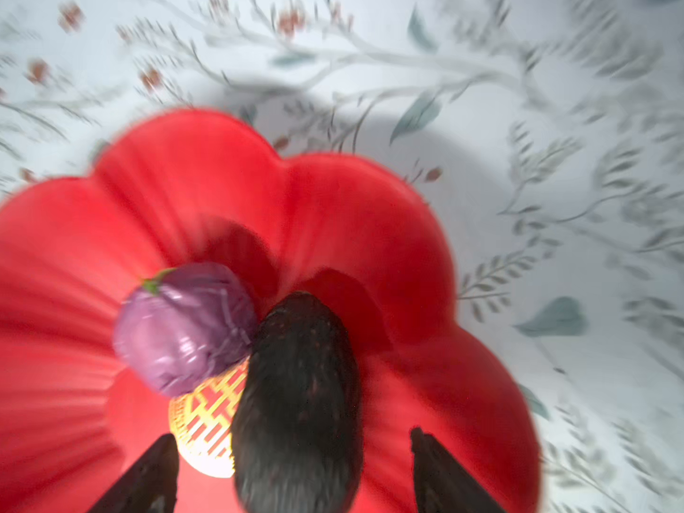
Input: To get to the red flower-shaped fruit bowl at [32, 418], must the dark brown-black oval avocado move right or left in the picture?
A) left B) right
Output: A) left
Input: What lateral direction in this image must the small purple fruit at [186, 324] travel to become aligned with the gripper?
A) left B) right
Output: B) right
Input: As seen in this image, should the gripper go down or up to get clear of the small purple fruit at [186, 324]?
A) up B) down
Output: B) down
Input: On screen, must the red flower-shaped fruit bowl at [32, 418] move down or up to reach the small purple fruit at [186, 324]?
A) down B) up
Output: B) up
